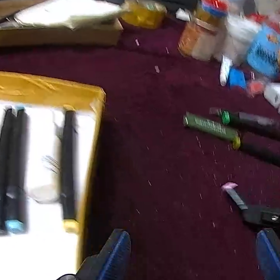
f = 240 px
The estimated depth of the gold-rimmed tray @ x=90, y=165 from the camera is 0.188 m.
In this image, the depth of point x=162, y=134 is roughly 0.291 m.
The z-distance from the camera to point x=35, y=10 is 0.417 m.
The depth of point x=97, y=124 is 0.220 m.
